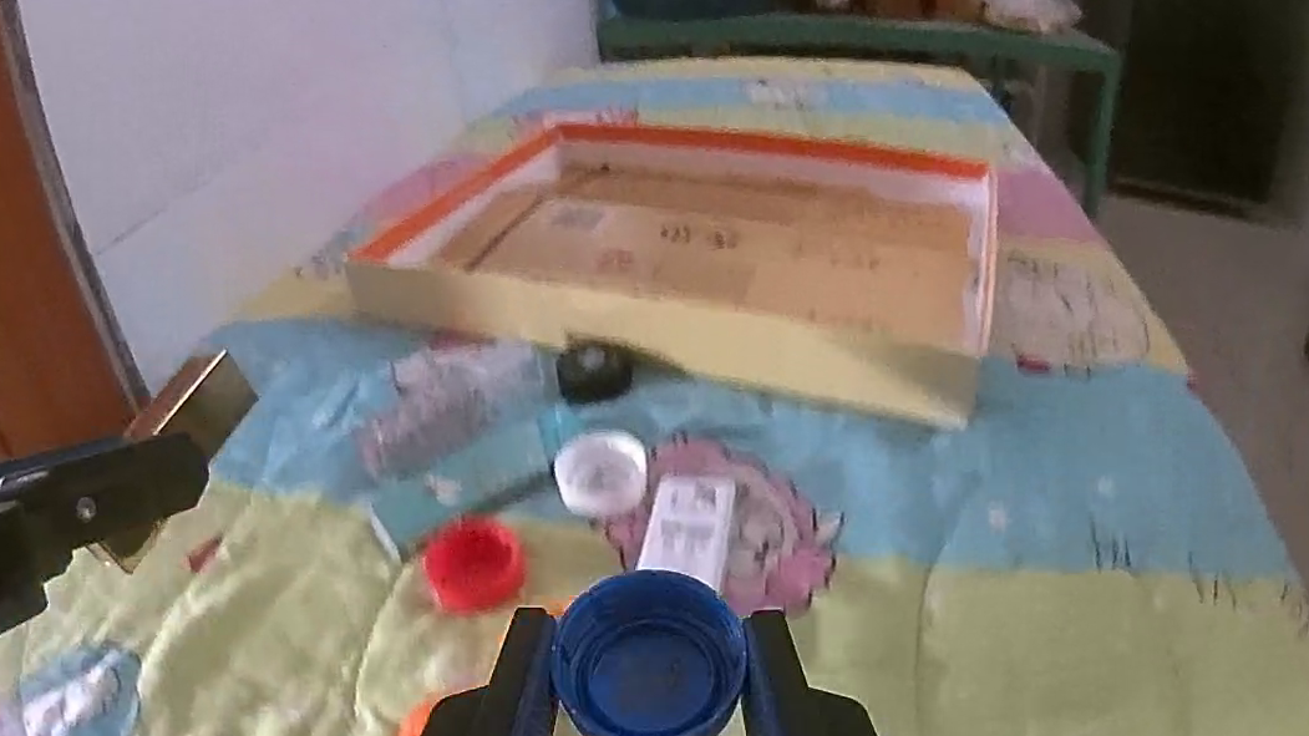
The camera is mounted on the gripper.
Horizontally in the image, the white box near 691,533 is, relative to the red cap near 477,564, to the right.
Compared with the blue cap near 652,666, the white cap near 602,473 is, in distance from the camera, farther.
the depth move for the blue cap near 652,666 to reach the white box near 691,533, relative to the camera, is farther
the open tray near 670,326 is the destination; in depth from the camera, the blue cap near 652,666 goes farther
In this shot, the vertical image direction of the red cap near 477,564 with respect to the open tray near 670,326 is down.
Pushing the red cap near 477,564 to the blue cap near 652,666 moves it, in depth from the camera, closer
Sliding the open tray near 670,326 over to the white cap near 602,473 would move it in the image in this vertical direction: down.
